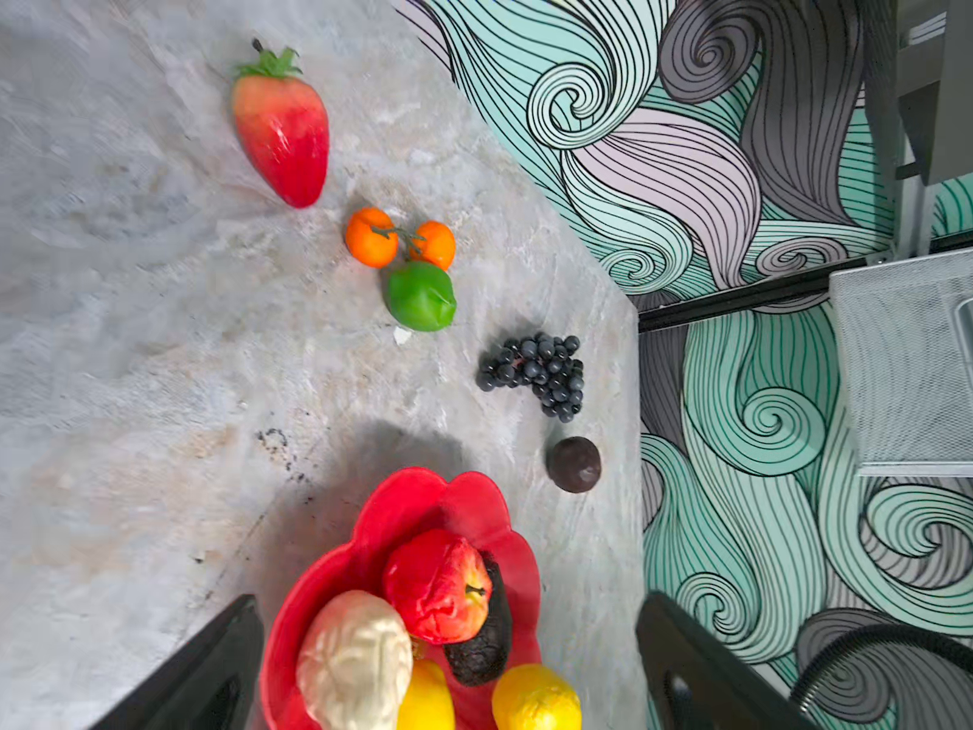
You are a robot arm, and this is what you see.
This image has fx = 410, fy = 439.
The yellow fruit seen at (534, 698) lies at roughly 26cm from the camera.
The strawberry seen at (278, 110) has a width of 6cm.
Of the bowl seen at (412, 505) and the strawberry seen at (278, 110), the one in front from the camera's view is the strawberry.
